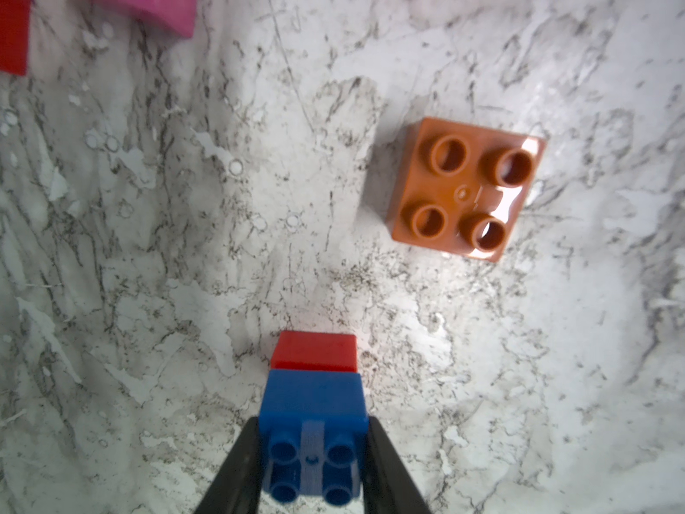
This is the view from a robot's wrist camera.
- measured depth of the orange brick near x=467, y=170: 75 millimetres.
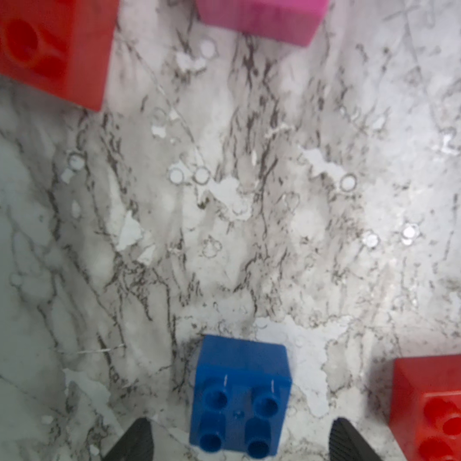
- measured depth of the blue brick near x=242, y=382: 91 millimetres.
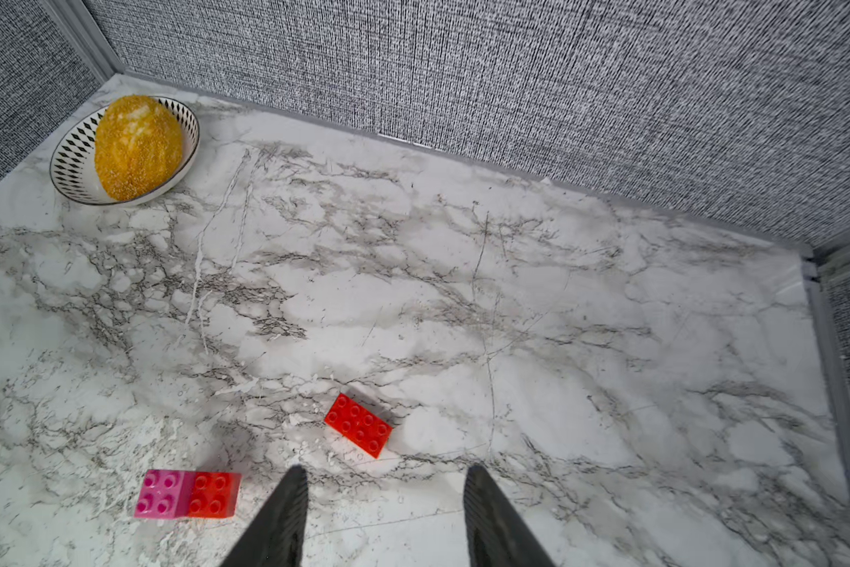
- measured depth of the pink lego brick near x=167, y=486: 269 millimetres.
